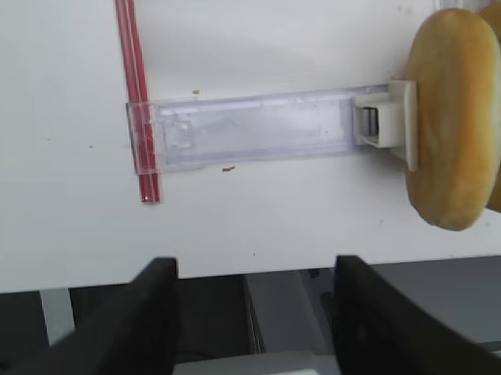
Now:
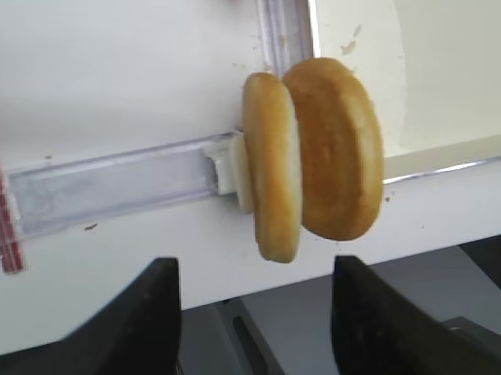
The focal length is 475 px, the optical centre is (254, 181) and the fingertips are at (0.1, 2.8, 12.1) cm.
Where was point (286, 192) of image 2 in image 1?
[486, 144]
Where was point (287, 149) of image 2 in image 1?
[493, 93]
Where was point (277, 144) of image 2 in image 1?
[481, 86]
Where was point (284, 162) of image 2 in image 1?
[488, 108]
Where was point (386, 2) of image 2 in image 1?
out of view
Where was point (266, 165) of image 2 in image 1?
[460, 111]
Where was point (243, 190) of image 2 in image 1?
[411, 144]
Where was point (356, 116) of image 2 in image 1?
out of view
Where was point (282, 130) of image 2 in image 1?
[489, 71]
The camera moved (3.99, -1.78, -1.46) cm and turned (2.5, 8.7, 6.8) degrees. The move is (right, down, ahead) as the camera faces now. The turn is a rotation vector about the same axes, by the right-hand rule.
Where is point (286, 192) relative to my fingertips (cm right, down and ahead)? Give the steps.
In image 1: (486, 144)
Lens distortion: small
With the camera's turn undone = (486, 144) rotated by (-2.5, -8.7, -6.8) degrees = (397, 145)
Shift in x = 397 - 286 = 111 px
Pixels from centre = 397 - 254 = 143 px
Depth = (focal length * move right - pixels from centre * move ahead) / shift = (475 * 3.99 - 143 * (-1.46)) / 111 = (1895.25 - (-208.78)) / 111 = 2104.03 / 111 = 19.0 cm
Right of the camera = (x - centre x) * depth / focal length = (286 - 254) * 19.0 / 475 = 1.3 cm
Down from the camera = (y - centre y) * depth / focal length = (192 - 181) * 19.0 / 475 = 0.4 cm
Offset = (right, down, depth) - fingertips = (1.3, 0.4, 19.0) - (0.1, 2.8, 12.1) = (1.2, -2.4, 6.9) cm
If I closed now, would that point be between the fingertips? no
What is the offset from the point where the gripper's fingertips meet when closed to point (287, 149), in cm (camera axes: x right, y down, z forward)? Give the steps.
In image 1: (493, 93)
Lens distortion: small
With the camera's turn undone = (493, 93) rotated by (-2.5, -8.7, -6.8) degrees = (397, 97)
Shift in x = 397 - 287 = 110 px
Pixels from centre = 397 - 254 = 143 px
Depth = (focal length * move right - pixels from centre * move ahead) / shift = (475 * 3.99 - 143 * (-1.46)) / 110 = (1895.25 - (-208.78)) / 110 = 2104.03 / 110 = 19.1 cm
Right of the camera = (x - centre x) * depth / focal length = (287 - 254) * 19.1 / 475 = 1.3 cm
Down from the camera = (y - centre y) * depth / focal length = (149 - 181) * 19.1 / 475 = -1.3 cm
Offset = (right, down, depth) - fingertips = (1.3, -1.3, 19.1) - (0.1, 2.8, 12.1) = (1.2, -4.1, 7.0) cm
If I closed now, would that point be between the fingertips? no
